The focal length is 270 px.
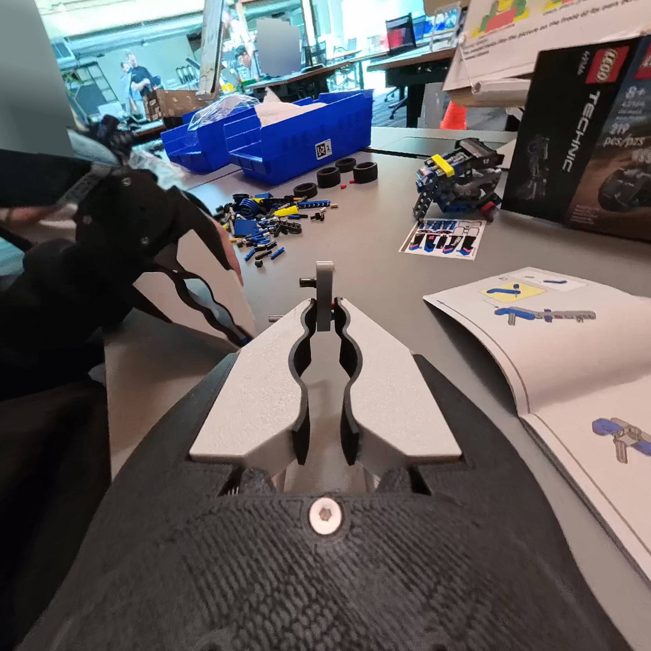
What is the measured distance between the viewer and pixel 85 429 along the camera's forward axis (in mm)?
234

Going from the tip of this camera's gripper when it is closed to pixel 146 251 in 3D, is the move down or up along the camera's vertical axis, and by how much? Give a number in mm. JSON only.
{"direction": "up", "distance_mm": 42}

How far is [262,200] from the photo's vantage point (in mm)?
462

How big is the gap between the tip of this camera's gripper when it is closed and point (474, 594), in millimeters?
126

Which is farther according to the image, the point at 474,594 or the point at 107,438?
the point at 107,438

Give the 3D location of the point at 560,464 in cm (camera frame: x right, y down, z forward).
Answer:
(12.0, 7.1, 13.9)

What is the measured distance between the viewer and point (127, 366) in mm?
265

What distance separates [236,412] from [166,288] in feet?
0.587

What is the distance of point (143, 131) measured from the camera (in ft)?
7.102

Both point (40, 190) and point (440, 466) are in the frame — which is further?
point (40, 190)

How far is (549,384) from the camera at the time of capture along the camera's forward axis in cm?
16.1

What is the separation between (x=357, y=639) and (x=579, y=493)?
157 millimetres

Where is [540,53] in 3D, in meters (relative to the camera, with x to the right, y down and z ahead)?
(0.183, -0.232, 0.233)

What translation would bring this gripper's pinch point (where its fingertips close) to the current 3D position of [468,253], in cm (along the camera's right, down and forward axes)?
(14.9, -6.1, 13.3)

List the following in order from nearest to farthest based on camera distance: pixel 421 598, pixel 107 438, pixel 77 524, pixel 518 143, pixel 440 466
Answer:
pixel 421 598, pixel 440 466, pixel 77 524, pixel 107 438, pixel 518 143

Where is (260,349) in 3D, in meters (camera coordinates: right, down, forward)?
(-0.023, 0.008, 0.096)

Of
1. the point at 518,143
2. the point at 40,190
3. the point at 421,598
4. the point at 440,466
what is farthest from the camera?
the point at 518,143

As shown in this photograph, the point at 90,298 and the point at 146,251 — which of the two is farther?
the point at 90,298

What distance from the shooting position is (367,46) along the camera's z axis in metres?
4.533

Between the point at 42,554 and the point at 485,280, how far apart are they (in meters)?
0.377

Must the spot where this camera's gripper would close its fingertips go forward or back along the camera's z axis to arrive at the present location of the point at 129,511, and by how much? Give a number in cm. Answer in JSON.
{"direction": "back", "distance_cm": 9.9}

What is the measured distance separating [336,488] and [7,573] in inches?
7.59

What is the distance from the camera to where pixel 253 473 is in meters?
0.059

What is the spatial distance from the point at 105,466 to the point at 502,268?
0.373 meters

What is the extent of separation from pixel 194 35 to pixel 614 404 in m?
6.779

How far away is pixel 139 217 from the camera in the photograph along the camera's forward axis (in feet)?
0.659

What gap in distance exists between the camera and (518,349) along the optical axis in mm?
169
